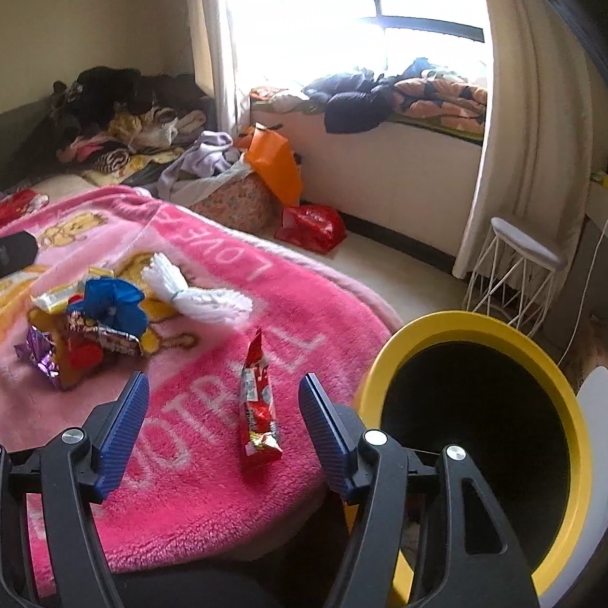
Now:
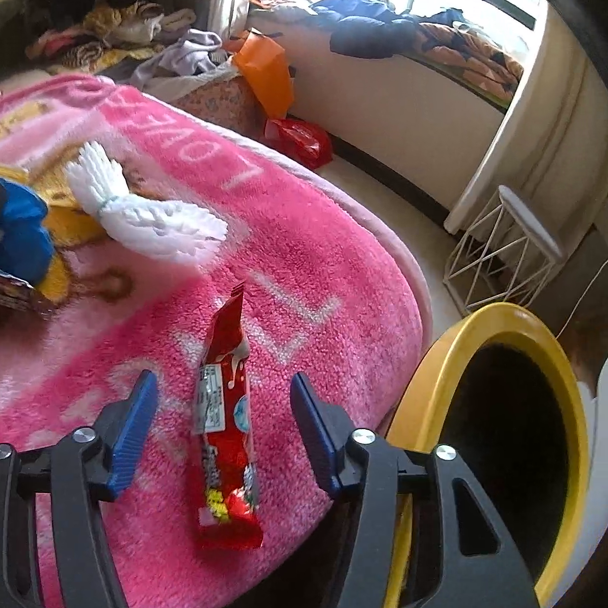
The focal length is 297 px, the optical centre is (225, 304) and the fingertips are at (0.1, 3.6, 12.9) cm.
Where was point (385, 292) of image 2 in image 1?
[359, 328]
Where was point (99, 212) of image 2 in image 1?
[172, 299]
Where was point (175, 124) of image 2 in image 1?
[210, 235]
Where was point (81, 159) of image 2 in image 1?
[153, 265]
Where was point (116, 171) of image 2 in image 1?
[178, 273]
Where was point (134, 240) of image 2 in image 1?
[198, 314]
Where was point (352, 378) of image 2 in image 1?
[336, 377]
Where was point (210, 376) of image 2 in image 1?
[248, 373]
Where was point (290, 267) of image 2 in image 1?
[293, 321]
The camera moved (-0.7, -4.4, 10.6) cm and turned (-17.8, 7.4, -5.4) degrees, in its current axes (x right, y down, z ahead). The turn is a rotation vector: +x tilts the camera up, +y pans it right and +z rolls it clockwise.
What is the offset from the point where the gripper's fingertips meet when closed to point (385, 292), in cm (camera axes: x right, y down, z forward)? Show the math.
In image 1: (359, 328)
Lens distortion: noticeable, but triangulation still works here
With the camera's turn undone = (359, 328) rotated by (17.8, -7.4, 5.4) degrees = (318, 246)
Disparity in x = 318 - 385 = -67 px
Pixels from centre = 318 - 225 = 93 px
Depth = (focal length * move right - pixels from centre * move ahead) / disparity = (297 * (-0.7) - 93 * 10.6) / (-67) = (-207.9 - 985.8) / (-67) = -1193.7 / (-67) = 17.8 cm
Right of the camera: about 10.8 cm
Down from the camera: about -0.8 cm
Offset = (right, down, depth) - fingertips = (10.8, -0.8, 17.8) - (0.1, 3.6, 12.9) = (10.7, -4.4, 4.9) cm
Between the fingers? no
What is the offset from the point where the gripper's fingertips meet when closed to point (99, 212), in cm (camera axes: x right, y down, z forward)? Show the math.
In image 1: (172, 299)
Lens distortion: too large to triangulate
Depth: about 16.5 cm
Right of the camera: about -7.8 cm
Down from the camera: about -5.7 cm
Offset = (right, down, depth) - fingertips = (-7.8, -5.7, 16.5) - (0.1, 3.6, 12.9) = (-7.9, -9.3, 3.6) cm
Between the fingers? no
